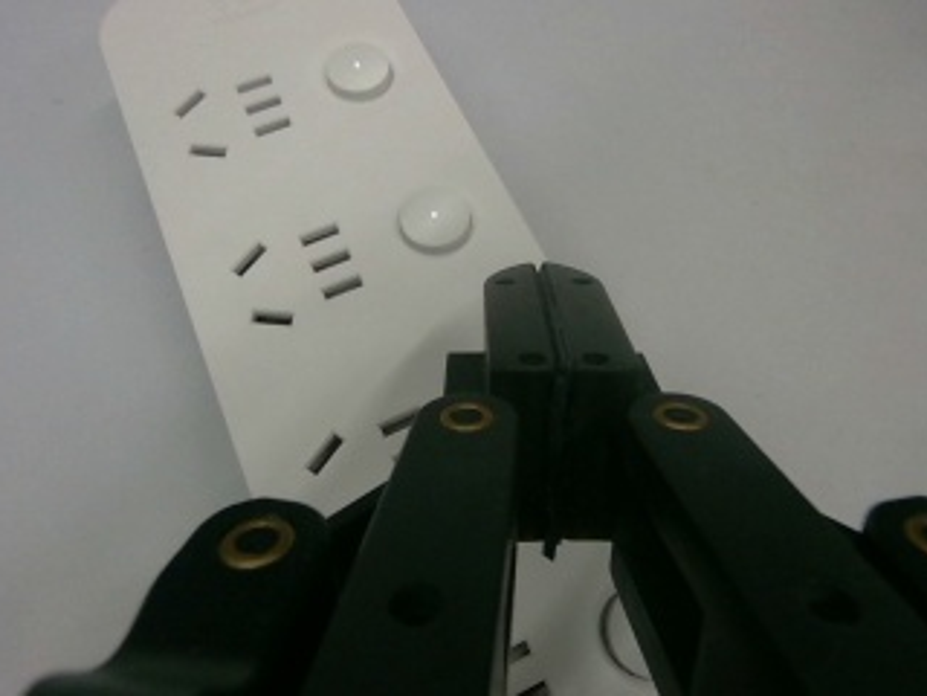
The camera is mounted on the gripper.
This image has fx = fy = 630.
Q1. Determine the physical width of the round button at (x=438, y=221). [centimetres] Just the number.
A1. 1.4

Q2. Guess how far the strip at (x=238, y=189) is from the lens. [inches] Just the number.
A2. 5.1

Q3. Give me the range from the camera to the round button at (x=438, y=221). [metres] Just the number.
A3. 0.127

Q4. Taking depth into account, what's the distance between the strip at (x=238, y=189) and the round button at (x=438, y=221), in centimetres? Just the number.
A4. 4.2

